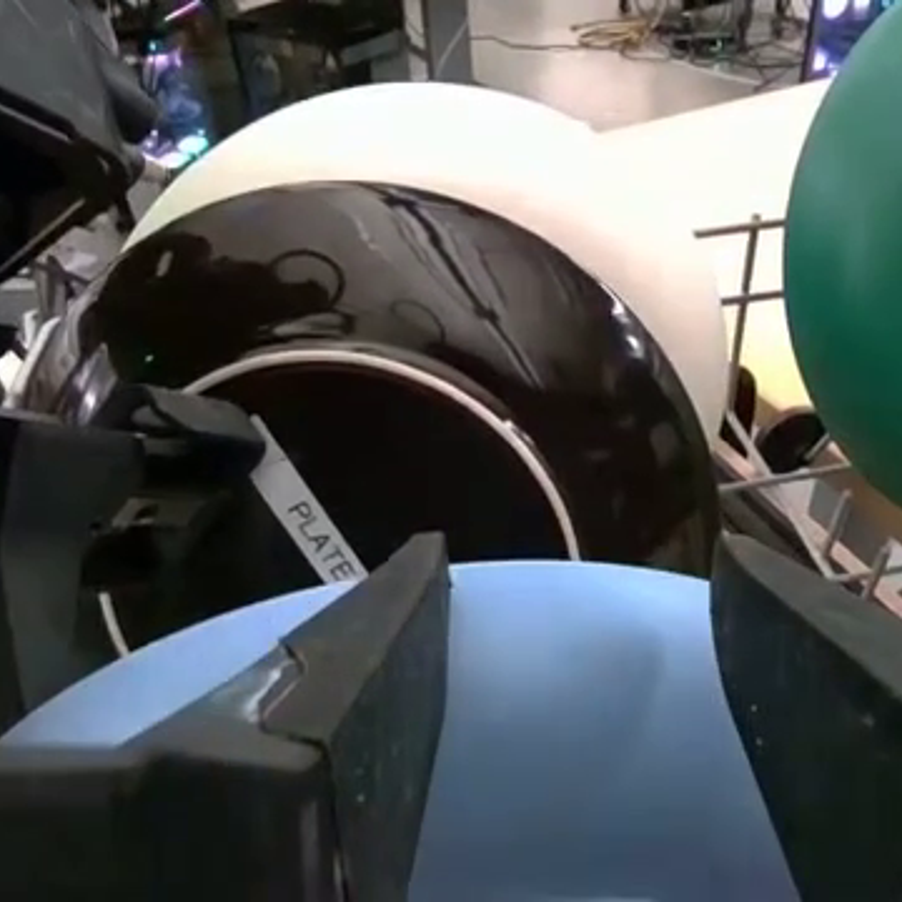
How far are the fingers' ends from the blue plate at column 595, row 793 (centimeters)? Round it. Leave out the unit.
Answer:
3
